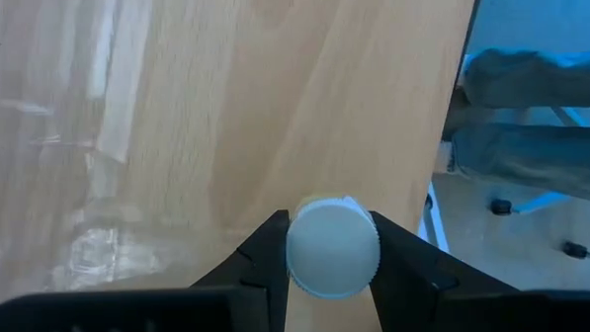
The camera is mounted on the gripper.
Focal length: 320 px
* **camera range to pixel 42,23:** 0.125 meters
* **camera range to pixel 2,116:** 0.127 meters
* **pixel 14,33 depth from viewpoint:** 0.124 meters
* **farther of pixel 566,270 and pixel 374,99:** Pixel 566,270
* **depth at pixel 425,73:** 0.151 meters
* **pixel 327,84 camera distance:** 0.145 meters
